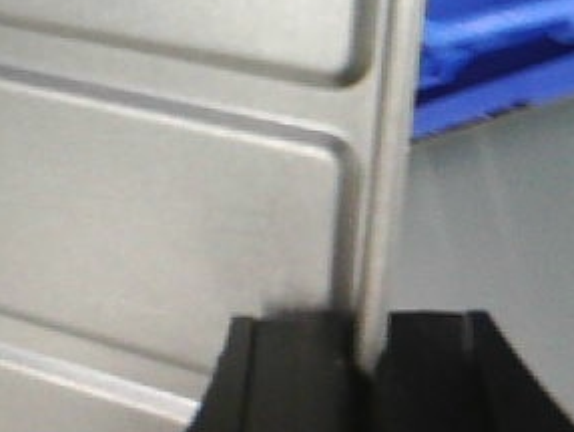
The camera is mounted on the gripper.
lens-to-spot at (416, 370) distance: 105 mm.
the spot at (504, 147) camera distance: 1011 mm.
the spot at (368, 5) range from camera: 120 mm.
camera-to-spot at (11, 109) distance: 146 mm.
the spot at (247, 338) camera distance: 113 mm.
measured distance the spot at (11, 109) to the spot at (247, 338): 57 mm.
